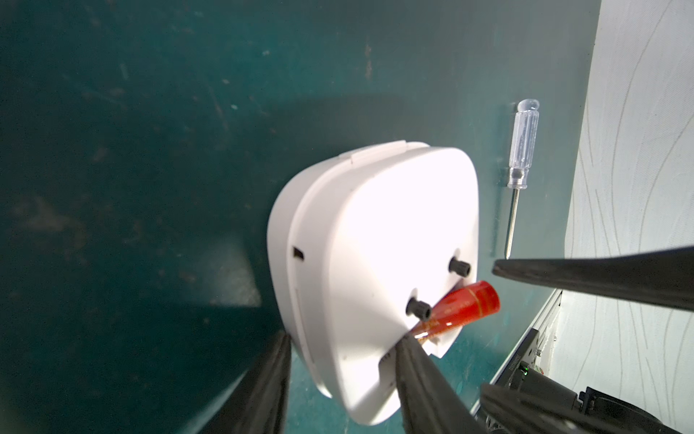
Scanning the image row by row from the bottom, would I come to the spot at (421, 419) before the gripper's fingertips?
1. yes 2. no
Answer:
1.
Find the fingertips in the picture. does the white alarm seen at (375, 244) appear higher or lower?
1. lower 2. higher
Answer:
2.
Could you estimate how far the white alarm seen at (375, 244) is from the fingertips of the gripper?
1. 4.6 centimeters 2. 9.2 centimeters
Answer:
1.
